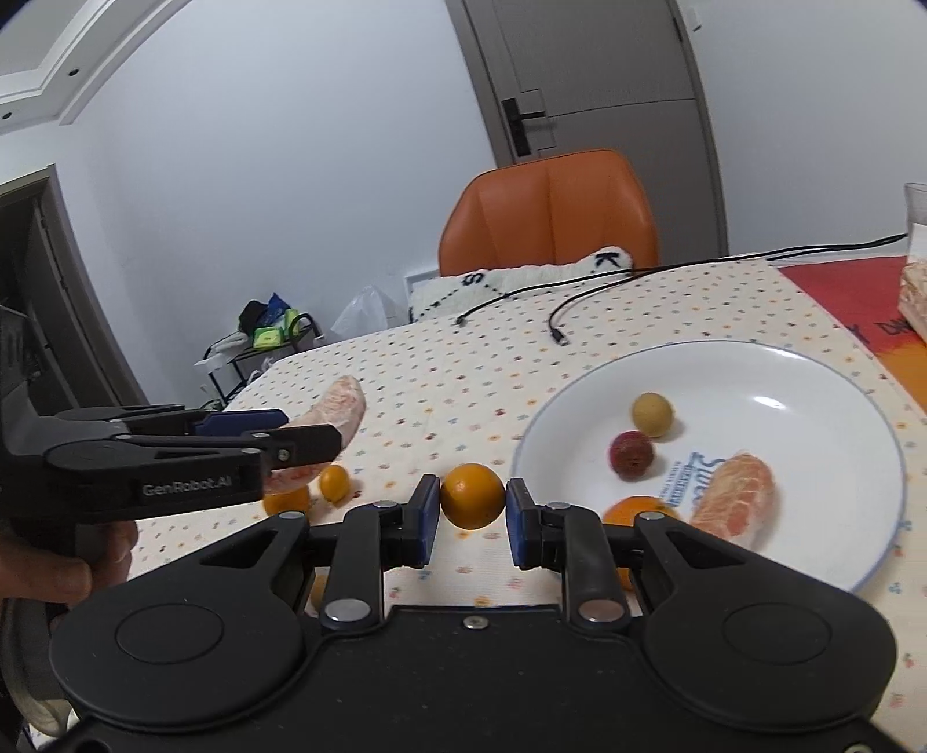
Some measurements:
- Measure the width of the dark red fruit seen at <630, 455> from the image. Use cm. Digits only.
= 2.6
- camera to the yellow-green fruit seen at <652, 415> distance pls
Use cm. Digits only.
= 23.7
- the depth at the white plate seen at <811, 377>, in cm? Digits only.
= 20.2
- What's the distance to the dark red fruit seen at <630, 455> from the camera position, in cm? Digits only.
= 21.9
